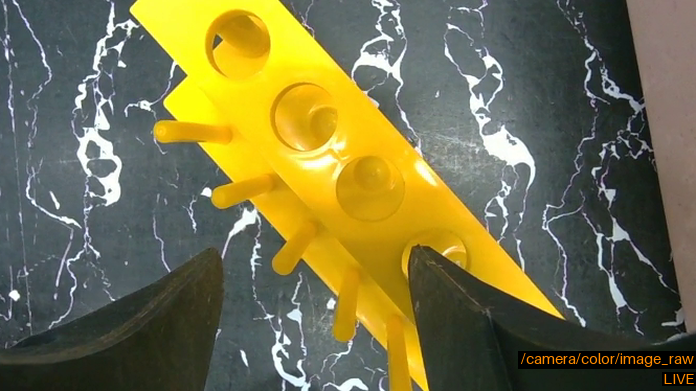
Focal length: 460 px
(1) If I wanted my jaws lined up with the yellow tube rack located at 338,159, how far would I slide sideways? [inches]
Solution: 0.5 in to the right
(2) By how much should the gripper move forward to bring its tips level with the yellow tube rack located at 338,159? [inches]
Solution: 0.7 in
